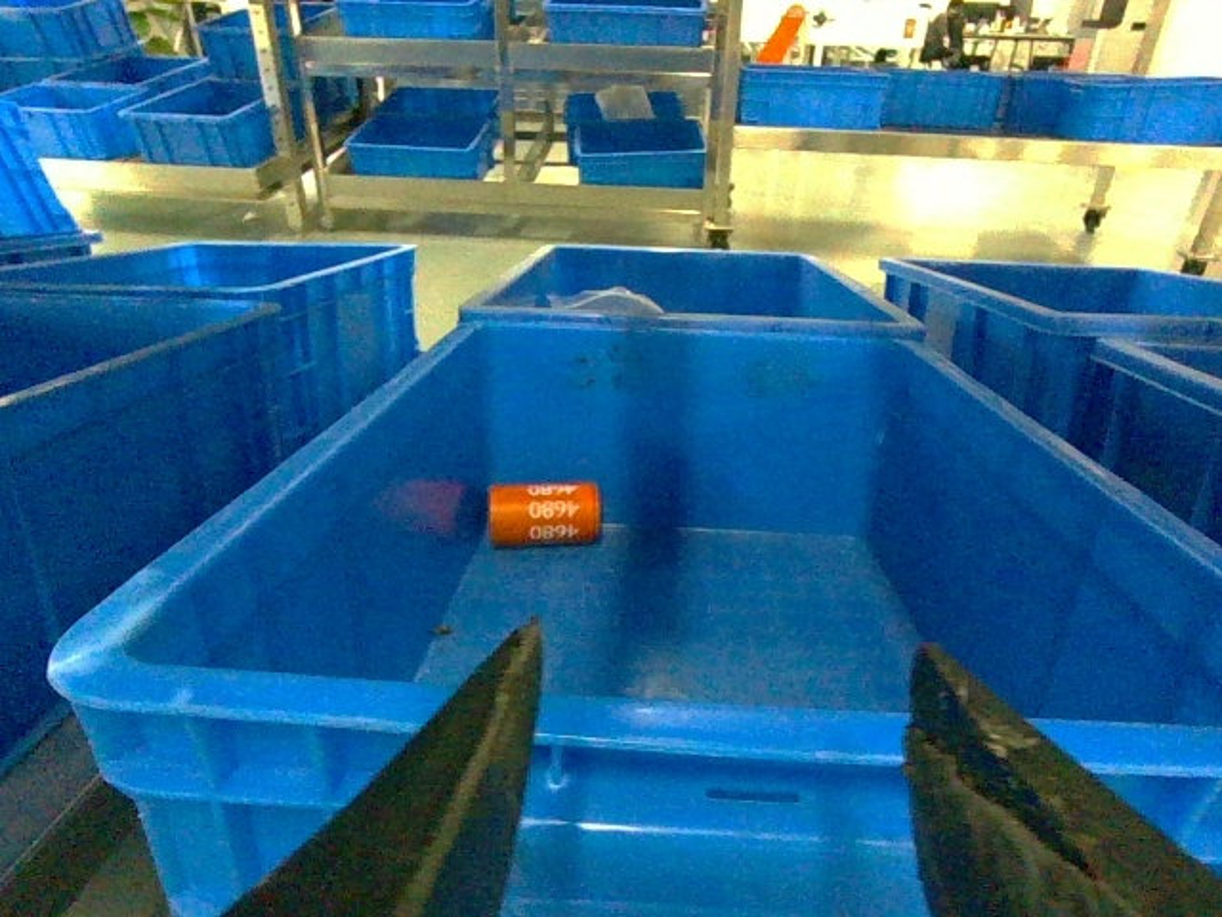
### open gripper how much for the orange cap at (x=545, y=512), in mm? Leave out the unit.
44

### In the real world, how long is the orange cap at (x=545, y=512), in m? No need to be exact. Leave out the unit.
0.08

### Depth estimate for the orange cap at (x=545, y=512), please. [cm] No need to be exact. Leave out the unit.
55

